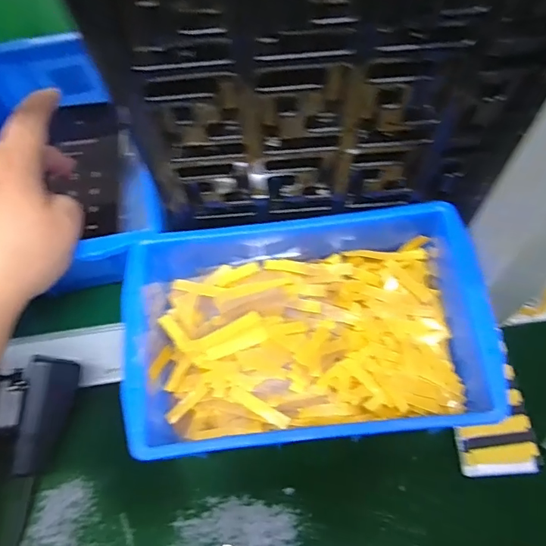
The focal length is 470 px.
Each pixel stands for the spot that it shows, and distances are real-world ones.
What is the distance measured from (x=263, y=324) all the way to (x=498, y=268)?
0.443ft

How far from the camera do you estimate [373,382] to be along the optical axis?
264 mm

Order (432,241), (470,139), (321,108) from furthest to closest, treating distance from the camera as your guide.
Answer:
(432,241) → (470,139) → (321,108)

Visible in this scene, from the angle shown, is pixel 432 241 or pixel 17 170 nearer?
pixel 17 170

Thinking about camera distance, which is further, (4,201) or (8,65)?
(8,65)

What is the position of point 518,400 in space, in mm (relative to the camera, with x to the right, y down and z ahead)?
(156, 81, 286)

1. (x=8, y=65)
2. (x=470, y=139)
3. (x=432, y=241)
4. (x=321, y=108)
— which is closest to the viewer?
(x=321, y=108)

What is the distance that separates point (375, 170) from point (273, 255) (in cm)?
8.8

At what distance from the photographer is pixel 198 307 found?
30.6cm

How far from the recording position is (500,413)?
0.750ft

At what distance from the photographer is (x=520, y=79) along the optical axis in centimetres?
21.1

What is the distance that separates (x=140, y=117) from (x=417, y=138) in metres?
0.130

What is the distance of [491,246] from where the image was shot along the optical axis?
0.251 metres

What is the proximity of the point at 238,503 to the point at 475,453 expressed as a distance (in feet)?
0.488

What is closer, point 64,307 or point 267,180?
point 267,180

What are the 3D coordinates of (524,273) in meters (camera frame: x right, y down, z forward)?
(0.134, 0.001, 0.248)

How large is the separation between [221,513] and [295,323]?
0.125m

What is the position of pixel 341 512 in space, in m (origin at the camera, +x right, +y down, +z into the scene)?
(0.042, 0.144, 0.267)

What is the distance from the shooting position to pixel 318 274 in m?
0.312

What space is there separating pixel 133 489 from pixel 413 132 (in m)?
0.258

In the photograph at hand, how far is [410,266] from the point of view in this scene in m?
0.316

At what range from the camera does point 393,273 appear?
1.000 feet

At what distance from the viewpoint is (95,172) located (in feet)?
1.265
